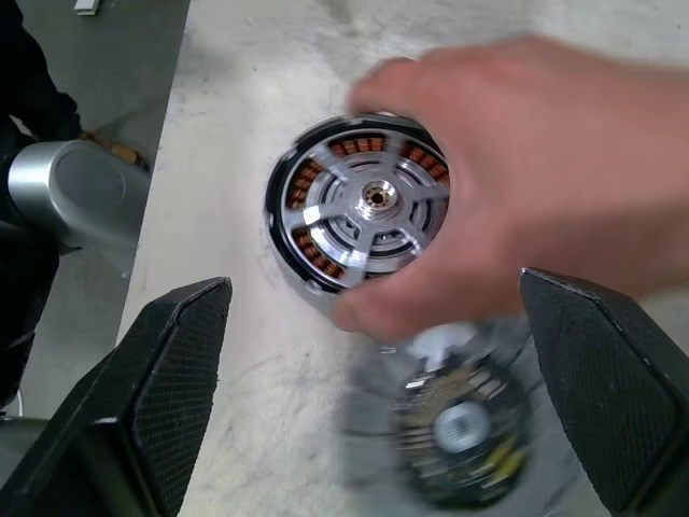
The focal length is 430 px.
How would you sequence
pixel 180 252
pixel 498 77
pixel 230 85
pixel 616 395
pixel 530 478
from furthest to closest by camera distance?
1. pixel 230 85
2. pixel 180 252
3. pixel 530 478
4. pixel 498 77
5. pixel 616 395

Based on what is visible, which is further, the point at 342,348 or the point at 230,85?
the point at 230,85

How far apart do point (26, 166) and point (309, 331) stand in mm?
300

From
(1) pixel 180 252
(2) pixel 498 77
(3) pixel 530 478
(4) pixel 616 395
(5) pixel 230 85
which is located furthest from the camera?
(5) pixel 230 85

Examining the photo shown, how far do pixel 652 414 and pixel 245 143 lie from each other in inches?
8.09

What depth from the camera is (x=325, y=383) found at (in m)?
0.18

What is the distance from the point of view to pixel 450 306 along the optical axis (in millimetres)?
124

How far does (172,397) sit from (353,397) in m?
0.11

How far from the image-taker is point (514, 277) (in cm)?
11.5

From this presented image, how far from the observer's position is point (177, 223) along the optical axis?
8.01 inches

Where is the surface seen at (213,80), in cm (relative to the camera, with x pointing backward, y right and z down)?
(-24.3, -7.2, -10.2)

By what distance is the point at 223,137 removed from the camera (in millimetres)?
226

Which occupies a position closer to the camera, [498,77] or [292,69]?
[498,77]

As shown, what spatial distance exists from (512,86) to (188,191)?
154 millimetres

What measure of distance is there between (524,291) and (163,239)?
0.16 metres

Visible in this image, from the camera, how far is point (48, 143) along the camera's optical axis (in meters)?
0.35

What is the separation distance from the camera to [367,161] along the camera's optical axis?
0.18 m

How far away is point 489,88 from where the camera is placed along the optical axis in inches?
4.89

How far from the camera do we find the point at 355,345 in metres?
0.18

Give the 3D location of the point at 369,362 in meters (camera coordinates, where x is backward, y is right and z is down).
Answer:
(-0.178, 0.012, 0.043)

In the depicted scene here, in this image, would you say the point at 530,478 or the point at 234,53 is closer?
the point at 530,478

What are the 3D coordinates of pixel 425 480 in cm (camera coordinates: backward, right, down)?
(-16.0, 3.2, 8.3)

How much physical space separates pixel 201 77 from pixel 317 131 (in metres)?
0.10
